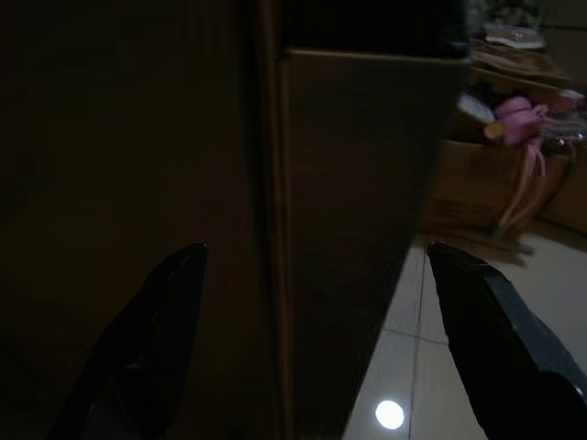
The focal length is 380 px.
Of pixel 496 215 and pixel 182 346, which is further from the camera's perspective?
pixel 496 215

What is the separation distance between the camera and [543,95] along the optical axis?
916mm

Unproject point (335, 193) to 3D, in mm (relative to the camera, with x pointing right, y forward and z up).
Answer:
(12, 118, 9)

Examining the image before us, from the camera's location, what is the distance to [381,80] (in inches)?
3.53

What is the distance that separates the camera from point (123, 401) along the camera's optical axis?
66 millimetres

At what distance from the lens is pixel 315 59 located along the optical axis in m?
0.09

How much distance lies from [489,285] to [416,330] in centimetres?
89.6

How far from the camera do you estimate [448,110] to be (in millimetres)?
94

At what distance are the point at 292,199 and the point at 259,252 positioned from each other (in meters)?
0.03

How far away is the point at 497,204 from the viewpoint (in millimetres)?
953

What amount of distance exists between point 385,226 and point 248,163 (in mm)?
51

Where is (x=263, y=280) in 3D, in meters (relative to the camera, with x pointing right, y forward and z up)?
(-0.014, 0.160, -0.026)

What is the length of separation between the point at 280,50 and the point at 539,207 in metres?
1.07

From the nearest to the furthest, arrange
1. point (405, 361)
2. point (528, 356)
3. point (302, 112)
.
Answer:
point (528, 356) → point (302, 112) → point (405, 361)

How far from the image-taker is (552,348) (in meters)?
0.07

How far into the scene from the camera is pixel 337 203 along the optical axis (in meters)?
0.12

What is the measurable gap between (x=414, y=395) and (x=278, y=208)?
2.687ft

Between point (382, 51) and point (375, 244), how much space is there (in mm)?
67

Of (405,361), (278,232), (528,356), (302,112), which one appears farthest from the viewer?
(405,361)

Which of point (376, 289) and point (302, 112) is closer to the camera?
point (302, 112)

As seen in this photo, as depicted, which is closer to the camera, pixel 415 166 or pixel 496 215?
pixel 415 166

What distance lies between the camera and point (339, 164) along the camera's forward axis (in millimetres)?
110

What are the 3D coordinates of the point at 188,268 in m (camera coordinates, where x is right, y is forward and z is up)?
(-0.028, 0.095, -0.012)
